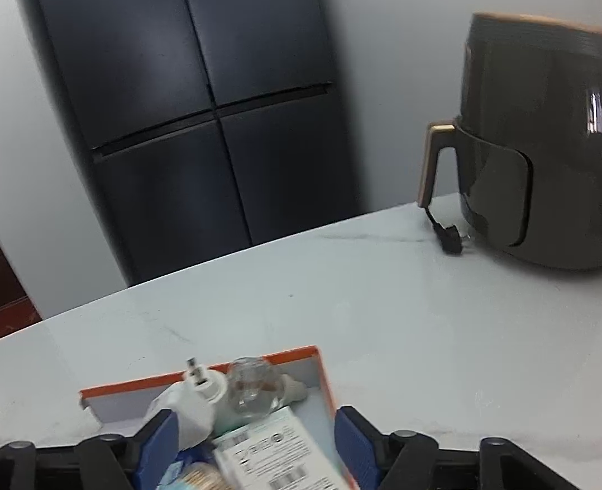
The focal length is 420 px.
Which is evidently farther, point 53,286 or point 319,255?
point 53,286

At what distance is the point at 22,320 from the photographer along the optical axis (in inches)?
73.23

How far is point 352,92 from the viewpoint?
1.325 m

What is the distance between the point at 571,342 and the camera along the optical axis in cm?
35.8

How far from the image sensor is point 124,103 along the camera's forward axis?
1116 mm

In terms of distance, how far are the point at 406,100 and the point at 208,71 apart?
0.576 m

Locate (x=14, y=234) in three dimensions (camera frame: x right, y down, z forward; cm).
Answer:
(-89.7, -7.2, 110.3)

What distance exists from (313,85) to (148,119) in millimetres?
525

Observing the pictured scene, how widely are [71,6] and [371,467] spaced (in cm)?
130.7

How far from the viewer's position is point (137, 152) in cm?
118.6

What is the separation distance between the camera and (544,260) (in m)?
0.442

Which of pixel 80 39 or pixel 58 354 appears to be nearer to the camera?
pixel 58 354

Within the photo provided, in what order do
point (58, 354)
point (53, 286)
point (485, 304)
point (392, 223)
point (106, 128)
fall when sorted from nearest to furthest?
point (485, 304)
point (58, 354)
point (392, 223)
point (106, 128)
point (53, 286)

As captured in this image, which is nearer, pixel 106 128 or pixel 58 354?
pixel 58 354

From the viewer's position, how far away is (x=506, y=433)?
289 mm

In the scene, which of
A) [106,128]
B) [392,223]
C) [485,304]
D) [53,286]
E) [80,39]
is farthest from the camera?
[53,286]

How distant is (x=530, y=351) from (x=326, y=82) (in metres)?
1.144

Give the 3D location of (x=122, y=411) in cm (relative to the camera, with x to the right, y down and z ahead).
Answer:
(-16.9, 15.4, 34.6)

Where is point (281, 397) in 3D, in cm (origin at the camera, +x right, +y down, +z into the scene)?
(-1.5, 12.2, 32.0)

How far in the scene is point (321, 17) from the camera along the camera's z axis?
3.965 feet

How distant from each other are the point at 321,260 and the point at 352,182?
975 mm

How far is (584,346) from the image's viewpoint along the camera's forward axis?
350mm

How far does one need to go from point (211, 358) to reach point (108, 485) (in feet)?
1.214
